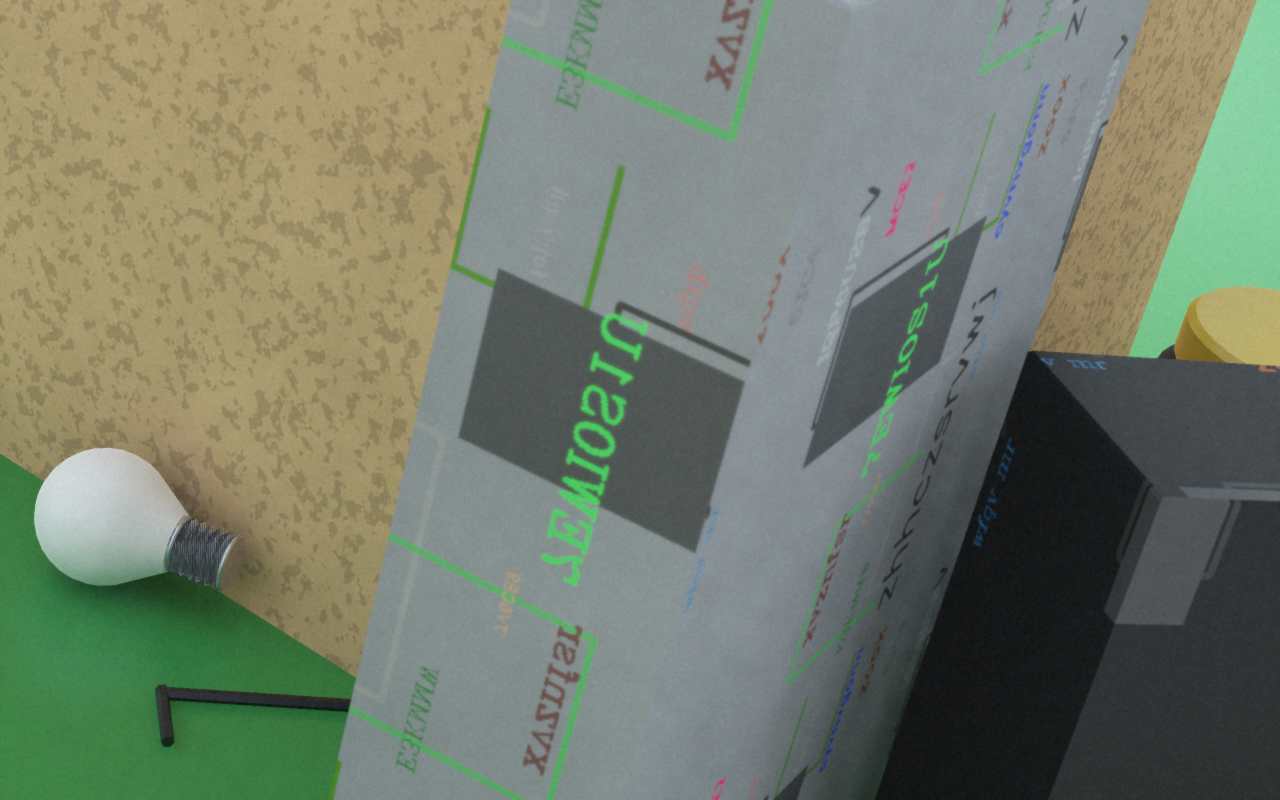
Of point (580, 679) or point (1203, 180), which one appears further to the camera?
point (1203, 180)

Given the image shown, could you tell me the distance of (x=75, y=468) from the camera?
2.450 feet

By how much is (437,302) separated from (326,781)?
5.08 inches

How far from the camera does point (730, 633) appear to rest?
52.4cm

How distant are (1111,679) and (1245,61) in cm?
95.0

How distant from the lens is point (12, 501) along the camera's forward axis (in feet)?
2.60

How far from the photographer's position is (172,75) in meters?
0.73

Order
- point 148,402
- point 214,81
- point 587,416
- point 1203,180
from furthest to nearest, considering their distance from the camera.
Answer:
1. point 1203,180
2. point 148,402
3. point 214,81
4. point 587,416

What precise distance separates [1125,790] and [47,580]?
0.32 m

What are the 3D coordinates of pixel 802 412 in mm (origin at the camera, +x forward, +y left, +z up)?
(505, -30, -2)

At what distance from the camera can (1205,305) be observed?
754 mm

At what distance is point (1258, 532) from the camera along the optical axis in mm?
578

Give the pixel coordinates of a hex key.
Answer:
(235, 699)

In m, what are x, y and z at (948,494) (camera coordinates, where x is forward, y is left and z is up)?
(0.639, -0.073, -0.022)

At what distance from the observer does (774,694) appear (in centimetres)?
57.3

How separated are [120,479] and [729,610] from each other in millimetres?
279

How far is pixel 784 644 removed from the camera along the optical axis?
1.848ft

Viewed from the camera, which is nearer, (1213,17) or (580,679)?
(580,679)
